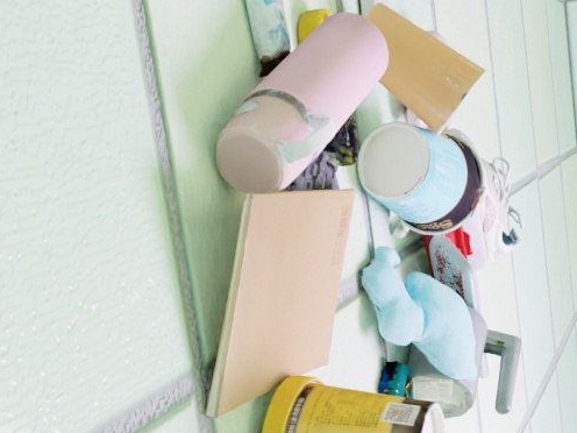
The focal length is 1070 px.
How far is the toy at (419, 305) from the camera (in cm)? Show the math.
Edges: (361, 275), (476, 355)
Real size parallel to the image plane ≈ 14.3 cm
Apparent size = sqrt((476 - 361)^2 + (355 - 275)^2) = 140 px
Depth = focal length * real size / apparent size = 1070 * 14.3 / 140 = 109.3 cm
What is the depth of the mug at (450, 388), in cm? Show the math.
Edges: (408, 362), (519, 362)
Real size parallel to the image plane ≈ 12.1 cm
Apparent size = 519 - 408 = 111 px
Depth = focal length * real size / apparent size = 1070 * 12.1 / 111 = 116.6 cm
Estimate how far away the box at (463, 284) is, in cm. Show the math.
Edges: (426, 236), (487, 373)
Real size parallel to the image plane ≈ 17.6 cm
Apparent size = sqrt((487 - 426)^2 + (373 - 236)^2) = 150 px
Depth = focal length * real size / apparent size = 1070 * 17.6 / 150 = 125.5 cm
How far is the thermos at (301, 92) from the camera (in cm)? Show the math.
Edges: (371, 21), (229, 186)
Real size parallel to the image plane ≈ 16.1 cm
Apparent size = sqrt((371 - 229)^2 + (186 - 21)^2) = 218 px
Depth = focal length * real size / apparent size = 1070 * 16.1 / 218 = 79.0 cm
